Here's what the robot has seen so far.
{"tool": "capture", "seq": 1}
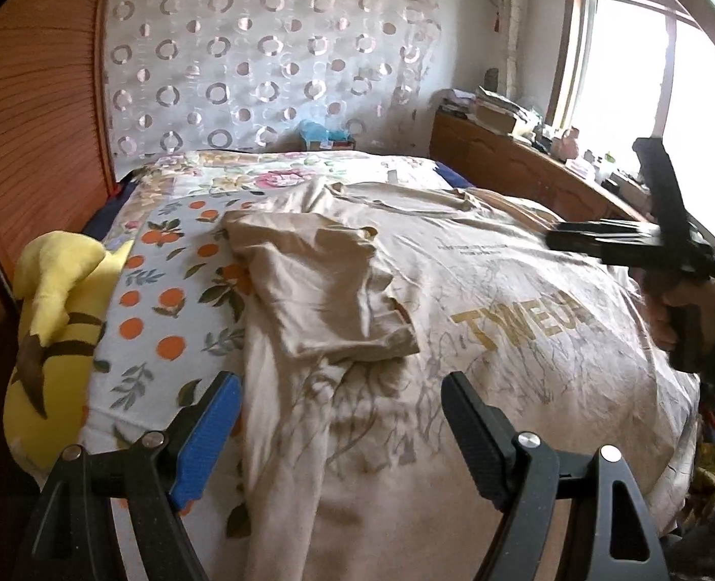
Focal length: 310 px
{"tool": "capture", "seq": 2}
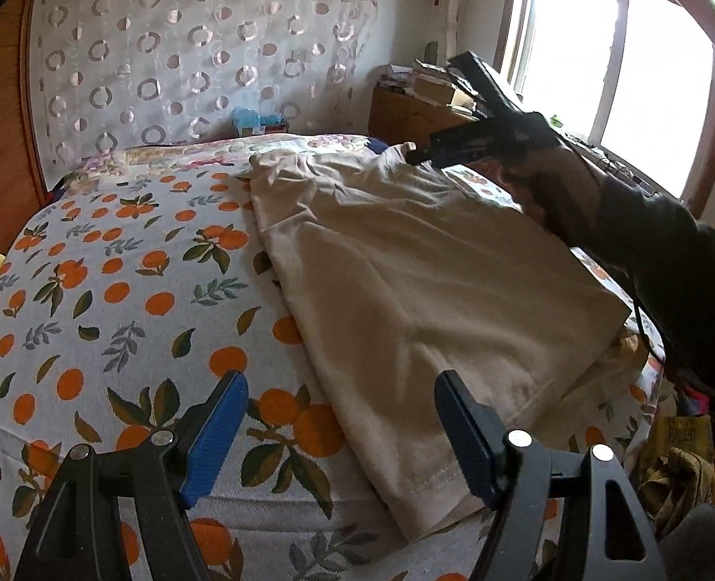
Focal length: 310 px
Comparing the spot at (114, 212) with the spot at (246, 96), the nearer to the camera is the spot at (114, 212).
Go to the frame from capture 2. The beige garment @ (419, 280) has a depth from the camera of 20 centimetres.
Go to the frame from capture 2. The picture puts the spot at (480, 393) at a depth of 14 centimetres.
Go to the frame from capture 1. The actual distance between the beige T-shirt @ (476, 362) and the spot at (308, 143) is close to 183 centimetres.
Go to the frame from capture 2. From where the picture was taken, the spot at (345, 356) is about 15 centimetres away.
